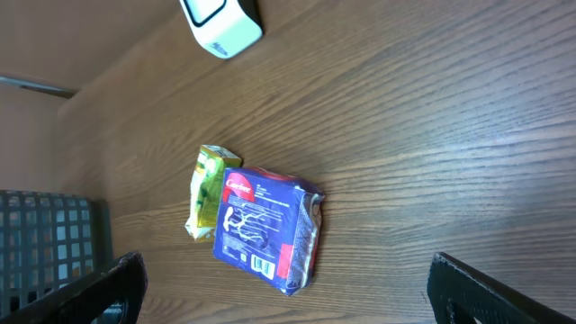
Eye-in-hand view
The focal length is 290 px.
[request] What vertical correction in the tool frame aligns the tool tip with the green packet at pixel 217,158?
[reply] Down by 9.5 cm.
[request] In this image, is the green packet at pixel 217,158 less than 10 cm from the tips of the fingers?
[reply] No.
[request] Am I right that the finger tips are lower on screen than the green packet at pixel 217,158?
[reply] Yes.
